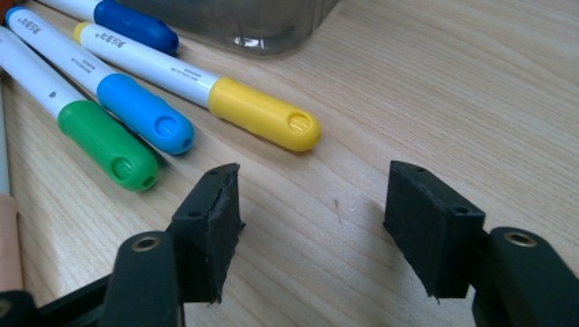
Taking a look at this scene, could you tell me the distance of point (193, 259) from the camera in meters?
0.07

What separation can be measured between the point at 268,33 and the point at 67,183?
111 millimetres

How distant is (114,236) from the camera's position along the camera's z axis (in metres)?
0.11

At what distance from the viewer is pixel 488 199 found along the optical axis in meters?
0.11

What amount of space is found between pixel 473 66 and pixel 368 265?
0.387ft

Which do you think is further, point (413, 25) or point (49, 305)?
point (413, 25)

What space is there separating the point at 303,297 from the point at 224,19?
132 millimetres

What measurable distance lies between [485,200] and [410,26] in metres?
0.11

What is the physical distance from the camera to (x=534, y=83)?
14.3 cm

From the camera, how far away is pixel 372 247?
0.10 meters

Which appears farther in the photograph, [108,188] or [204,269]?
[108,188]

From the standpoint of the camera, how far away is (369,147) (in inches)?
4.92

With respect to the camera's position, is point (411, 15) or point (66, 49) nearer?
point (66, 49)

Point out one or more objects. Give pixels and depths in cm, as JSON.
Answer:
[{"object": "yellow-capped marker", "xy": [264, 116], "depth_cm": 11.5}]

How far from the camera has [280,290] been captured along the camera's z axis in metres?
0.10

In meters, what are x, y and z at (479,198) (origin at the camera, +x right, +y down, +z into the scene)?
(0.073, 0.013, 0.113)

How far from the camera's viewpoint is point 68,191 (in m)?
0.12

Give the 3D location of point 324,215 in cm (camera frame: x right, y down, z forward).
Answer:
(1.3, 1.9, 11.0)
